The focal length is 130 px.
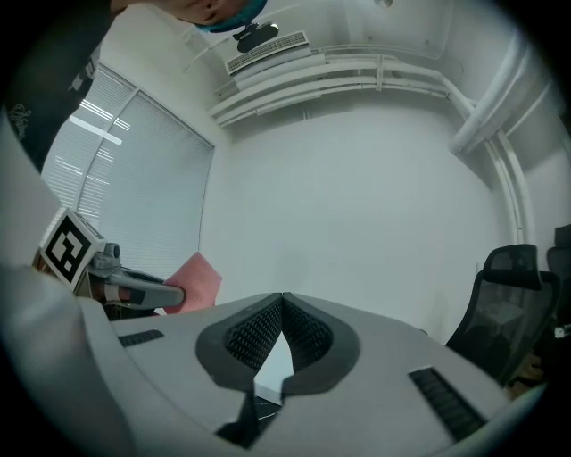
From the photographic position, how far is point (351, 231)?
1028 mm

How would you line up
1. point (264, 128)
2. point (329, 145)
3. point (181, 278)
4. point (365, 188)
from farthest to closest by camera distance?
point (264, 128) > point (329, 145) > point (365, 188) > point (181, 278)

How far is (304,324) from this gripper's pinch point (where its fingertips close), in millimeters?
39

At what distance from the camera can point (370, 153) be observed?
1.067m

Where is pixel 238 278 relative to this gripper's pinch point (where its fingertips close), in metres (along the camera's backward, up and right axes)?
(-1.105, -0.438, -0.444)

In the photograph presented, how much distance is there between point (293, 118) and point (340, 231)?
1.559 m

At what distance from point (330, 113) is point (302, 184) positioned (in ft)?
3.402

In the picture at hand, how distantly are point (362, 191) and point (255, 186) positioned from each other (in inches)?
42.09

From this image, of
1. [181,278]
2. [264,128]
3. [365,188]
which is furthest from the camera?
[264,128]

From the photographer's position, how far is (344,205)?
3.549 ft

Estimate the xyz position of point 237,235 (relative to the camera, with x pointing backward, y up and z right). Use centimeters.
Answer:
(-132.4, -8.3, -48.6)

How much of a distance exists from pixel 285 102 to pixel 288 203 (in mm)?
1261

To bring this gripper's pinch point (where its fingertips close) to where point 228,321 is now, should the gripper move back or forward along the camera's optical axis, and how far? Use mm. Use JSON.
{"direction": "back", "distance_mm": 45}

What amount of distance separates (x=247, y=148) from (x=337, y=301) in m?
2.001

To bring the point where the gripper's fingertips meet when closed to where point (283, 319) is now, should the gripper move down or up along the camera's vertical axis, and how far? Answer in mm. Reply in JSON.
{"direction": "down", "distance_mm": 22}

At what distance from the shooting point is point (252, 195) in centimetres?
139.5

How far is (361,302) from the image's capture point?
2.947 feet

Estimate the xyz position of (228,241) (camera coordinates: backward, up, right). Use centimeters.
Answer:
(-132.4, -14.9, -58.5)

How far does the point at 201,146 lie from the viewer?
4.421ft

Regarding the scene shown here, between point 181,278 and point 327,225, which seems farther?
point 327,225

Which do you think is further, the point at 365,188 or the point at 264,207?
the point at 264,207

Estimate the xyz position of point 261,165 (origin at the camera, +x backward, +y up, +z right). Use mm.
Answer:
(-1462, 710, -273)

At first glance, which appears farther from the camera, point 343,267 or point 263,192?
point 263,192

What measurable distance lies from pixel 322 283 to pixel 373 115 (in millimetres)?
1866

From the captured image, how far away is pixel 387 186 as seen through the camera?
976mm

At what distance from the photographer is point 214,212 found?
4.608 ft

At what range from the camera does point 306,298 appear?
0.094 m
